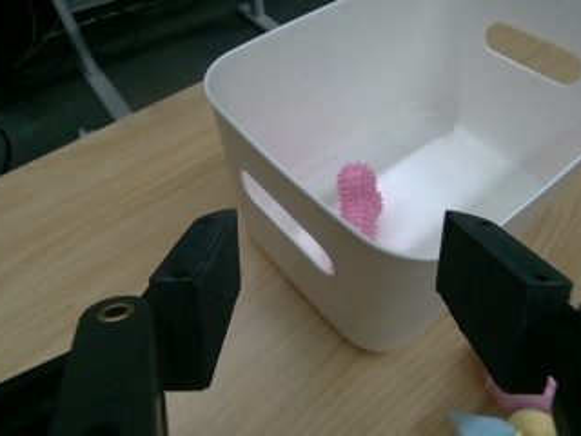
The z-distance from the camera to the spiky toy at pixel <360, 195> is 28.9 cm.
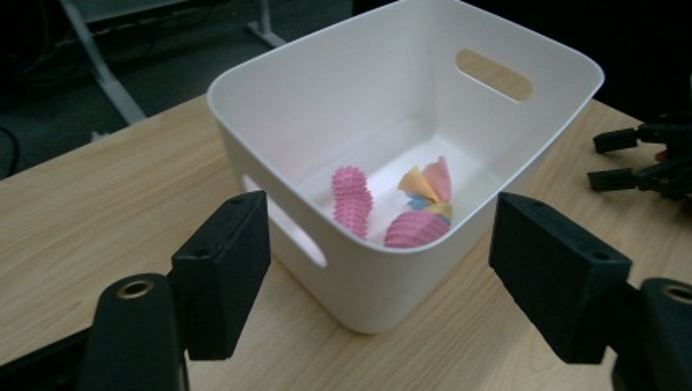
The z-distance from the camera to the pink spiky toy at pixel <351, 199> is 29.4 cm.
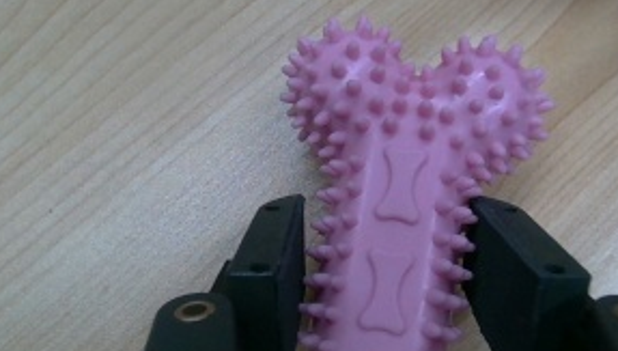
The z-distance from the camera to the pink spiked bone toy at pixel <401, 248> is 7.5 cm.
